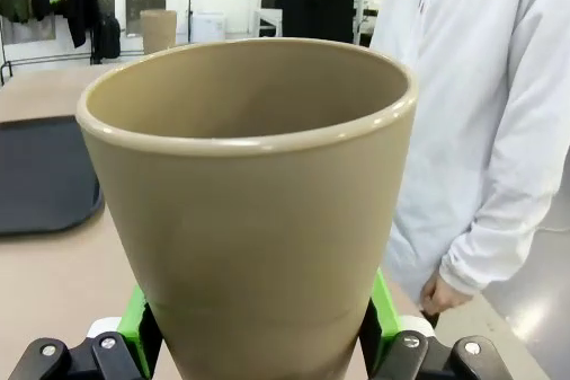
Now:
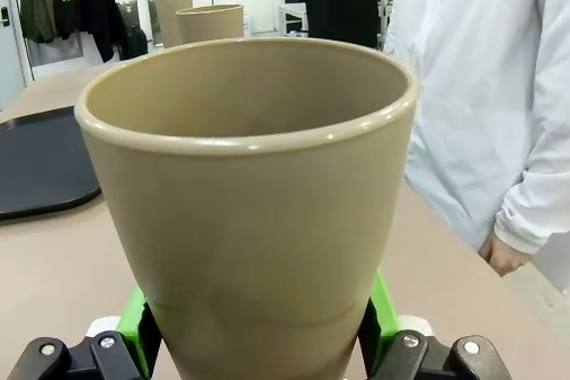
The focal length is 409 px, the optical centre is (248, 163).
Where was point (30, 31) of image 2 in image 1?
[7, 9]
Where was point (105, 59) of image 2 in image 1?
[77, 43]
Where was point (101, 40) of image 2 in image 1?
[75, 24]
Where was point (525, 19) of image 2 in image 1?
[493, 89]
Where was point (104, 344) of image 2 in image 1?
on the gripper
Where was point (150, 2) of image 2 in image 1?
out of view
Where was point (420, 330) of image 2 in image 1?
on the gripper
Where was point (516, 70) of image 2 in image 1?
[477, 133]
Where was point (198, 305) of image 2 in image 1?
on the gripper
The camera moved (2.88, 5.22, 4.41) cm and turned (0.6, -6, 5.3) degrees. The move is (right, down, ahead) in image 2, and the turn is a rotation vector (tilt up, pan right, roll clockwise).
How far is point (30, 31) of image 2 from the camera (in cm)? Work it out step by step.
Same point in image 1: (7, 9)
Lens distortion: too large to triangulate
Depth: about 340.5 cm
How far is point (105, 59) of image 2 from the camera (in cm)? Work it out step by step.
Same point in image 1: (77, 43)
Lens distortion: too large to triangulate
Depth: about 376.0 cm
